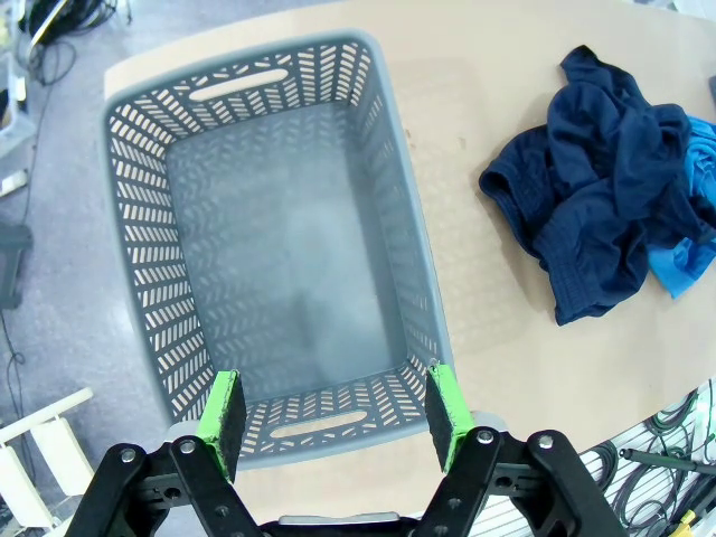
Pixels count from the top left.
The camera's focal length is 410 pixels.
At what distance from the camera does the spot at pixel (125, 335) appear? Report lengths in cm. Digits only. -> 122.5
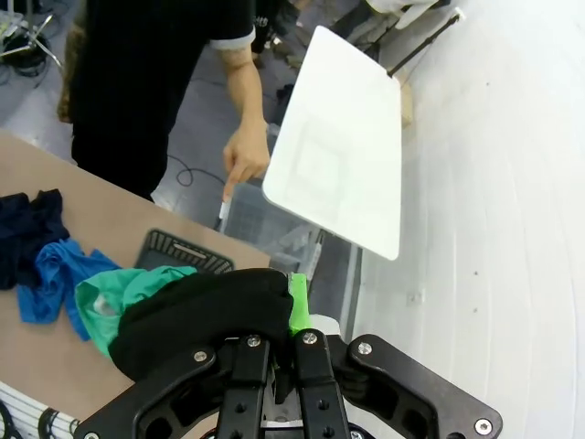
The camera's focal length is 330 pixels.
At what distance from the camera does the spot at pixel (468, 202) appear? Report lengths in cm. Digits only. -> 158.4
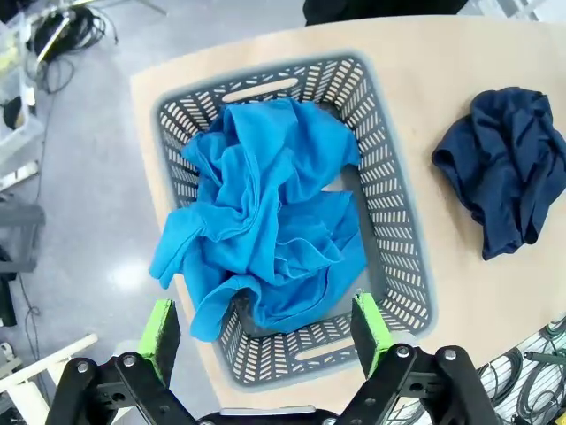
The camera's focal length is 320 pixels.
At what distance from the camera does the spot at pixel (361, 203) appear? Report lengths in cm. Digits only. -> 40.8
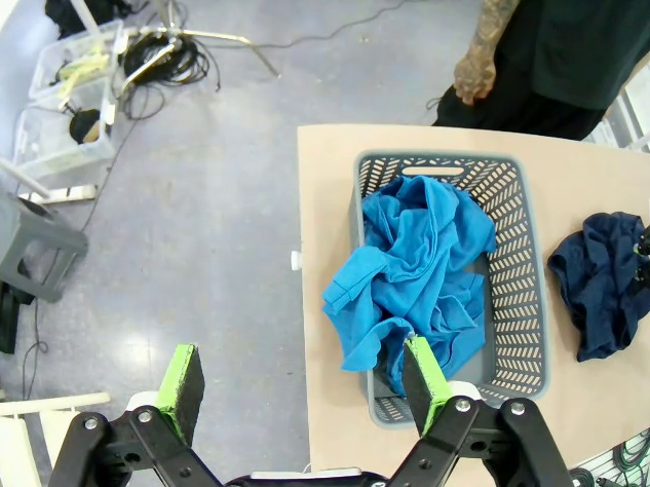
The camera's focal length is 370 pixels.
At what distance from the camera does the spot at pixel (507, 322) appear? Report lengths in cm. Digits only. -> 45.7
